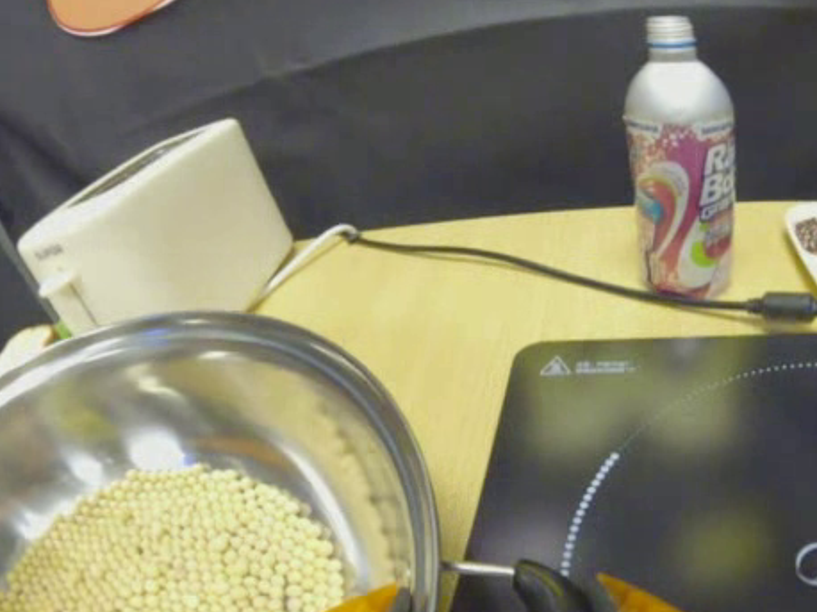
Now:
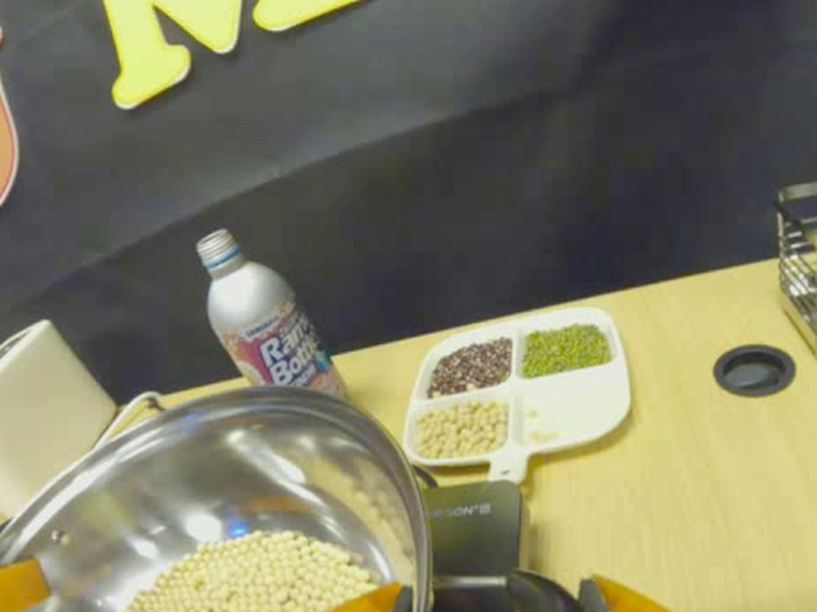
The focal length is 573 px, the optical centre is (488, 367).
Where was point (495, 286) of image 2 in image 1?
[782, 172]
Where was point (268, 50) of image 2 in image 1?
out of view
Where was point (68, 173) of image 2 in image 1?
out of view
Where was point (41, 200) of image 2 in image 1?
[230, 0]
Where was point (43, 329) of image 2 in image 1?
[226, 128]
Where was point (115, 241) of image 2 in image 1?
[327, 55]
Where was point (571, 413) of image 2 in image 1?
out of view
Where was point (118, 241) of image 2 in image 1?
[332, 55]
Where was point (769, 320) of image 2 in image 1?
out of view
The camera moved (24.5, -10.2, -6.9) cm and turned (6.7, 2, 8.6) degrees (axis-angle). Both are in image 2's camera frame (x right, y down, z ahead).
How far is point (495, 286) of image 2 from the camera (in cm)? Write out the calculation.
Match in image 1: (782, 172)
Lens distortion: too large to triangulate
Depth ≈ 63.3 cm
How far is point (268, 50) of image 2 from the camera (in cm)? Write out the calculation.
Match in image 1: out of view, so can't triangulate
Depth ≈ 49.2 cm
